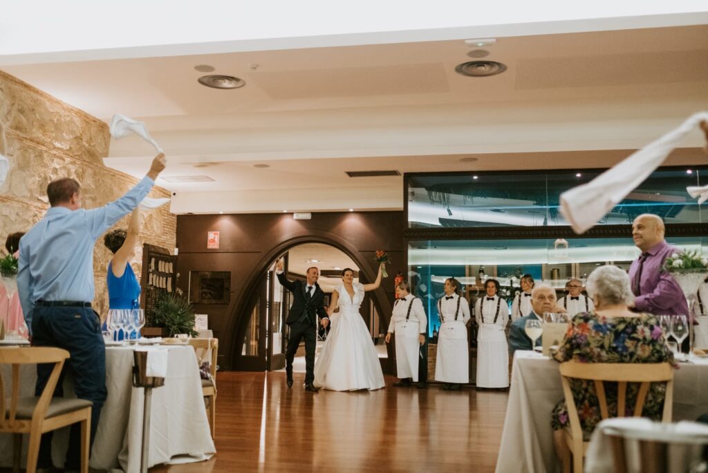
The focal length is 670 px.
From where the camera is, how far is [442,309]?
32.2 ft

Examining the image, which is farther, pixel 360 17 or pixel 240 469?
pixel 360 17

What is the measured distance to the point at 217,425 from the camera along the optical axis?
5965mm

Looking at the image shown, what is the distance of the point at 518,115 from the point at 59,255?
6.37 meters

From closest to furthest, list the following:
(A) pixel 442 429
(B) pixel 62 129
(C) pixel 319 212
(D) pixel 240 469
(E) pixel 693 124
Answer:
(E) pixel 693 124 < (D) pixel 240 469 < (A) pixel 442 429 < (B) pixel 62 129 < (C) pixel 319 212

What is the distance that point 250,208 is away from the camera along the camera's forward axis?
12289 millimetres

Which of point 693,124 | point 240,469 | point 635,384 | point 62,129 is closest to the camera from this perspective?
point 693,124

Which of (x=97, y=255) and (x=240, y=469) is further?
(x=97, y=255)

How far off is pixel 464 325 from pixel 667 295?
18.6ft

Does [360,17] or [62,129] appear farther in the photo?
[62,129]

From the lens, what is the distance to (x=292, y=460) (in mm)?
4648

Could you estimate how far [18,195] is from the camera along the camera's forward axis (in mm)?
7621

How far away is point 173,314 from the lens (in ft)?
23.6

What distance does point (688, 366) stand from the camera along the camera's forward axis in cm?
337

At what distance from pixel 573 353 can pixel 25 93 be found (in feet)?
22.8

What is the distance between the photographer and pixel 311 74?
7.51 meters

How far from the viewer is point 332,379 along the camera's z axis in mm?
9133

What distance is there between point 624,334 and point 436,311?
7.12m

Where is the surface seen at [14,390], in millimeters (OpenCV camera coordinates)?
(-1737, 790, 3428)

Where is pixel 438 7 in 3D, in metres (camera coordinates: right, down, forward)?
(0.85, -2.32, 6.81)

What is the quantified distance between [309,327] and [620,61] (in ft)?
16.4

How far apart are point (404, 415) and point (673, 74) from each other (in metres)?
4.76

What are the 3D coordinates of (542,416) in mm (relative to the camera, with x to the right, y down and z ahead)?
(996, 951, 3539)
